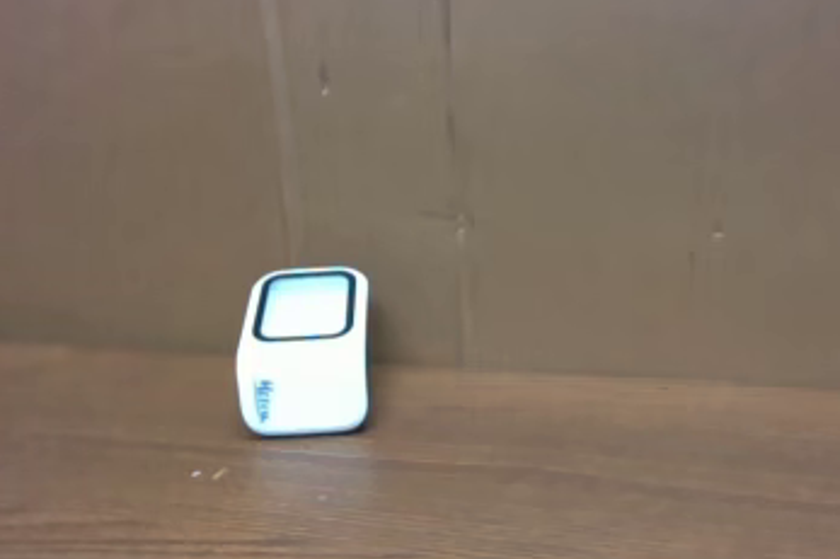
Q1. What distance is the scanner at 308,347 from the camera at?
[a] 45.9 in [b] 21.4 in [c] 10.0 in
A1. [b]

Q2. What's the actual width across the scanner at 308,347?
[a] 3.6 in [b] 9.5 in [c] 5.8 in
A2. [a]

